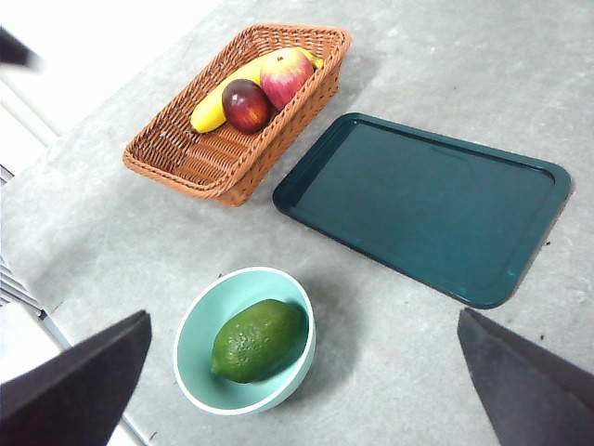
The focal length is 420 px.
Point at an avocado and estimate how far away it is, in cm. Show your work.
Location: (261, 339)
Endpoints: (241, 311), (277, 374)
Span in the image = sqrt((277 - 241)^2 + (374 - 311)^2) = 73 px
Physical span ≈ 6.4 cm
Distance = focal length * physical span / span in the image = 420 * 6.4 / 73 = 36.8 cm
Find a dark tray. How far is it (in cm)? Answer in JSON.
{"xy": [432, 199], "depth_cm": 41.7}
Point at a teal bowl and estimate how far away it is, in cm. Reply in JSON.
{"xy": [200, 391], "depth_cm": 32.7}
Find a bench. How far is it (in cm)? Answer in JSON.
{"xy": [436, 56], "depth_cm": 55.2}
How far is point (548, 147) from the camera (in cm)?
41.5
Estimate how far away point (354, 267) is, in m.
0.404
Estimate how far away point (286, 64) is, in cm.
51.2
